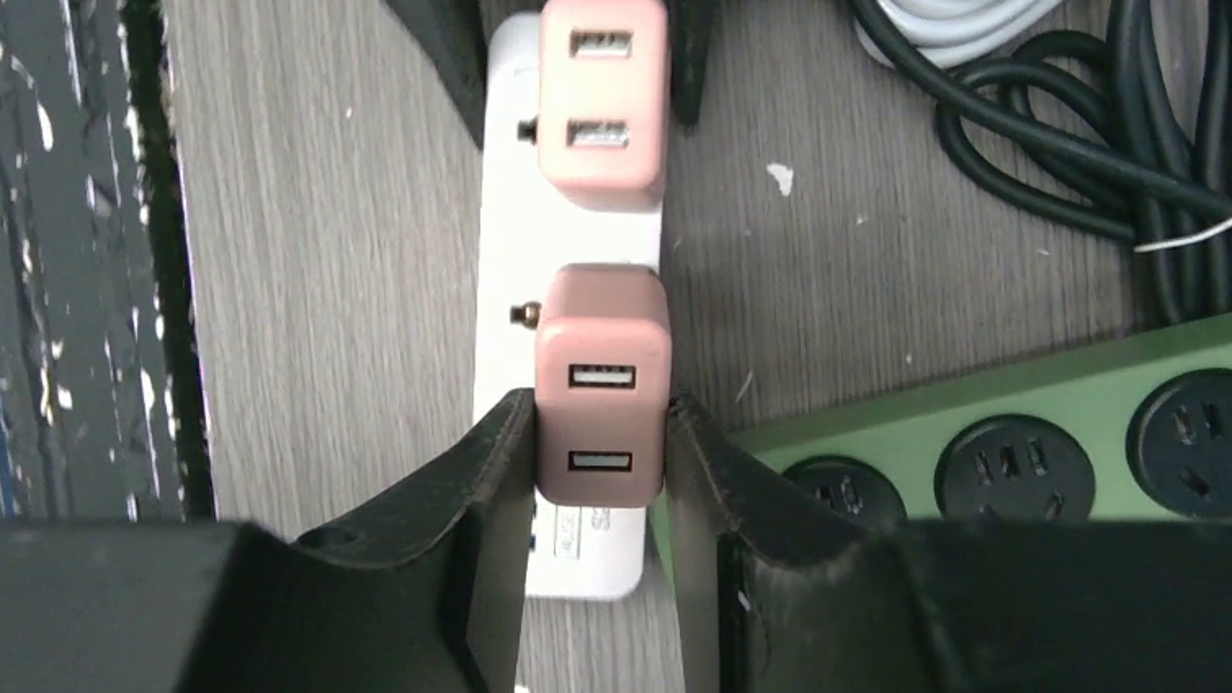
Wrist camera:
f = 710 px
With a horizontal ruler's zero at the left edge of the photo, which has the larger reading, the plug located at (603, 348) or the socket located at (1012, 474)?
The socket

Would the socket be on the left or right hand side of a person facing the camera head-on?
Left

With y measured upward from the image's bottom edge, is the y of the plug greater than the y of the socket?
Yes

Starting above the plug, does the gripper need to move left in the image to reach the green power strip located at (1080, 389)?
No

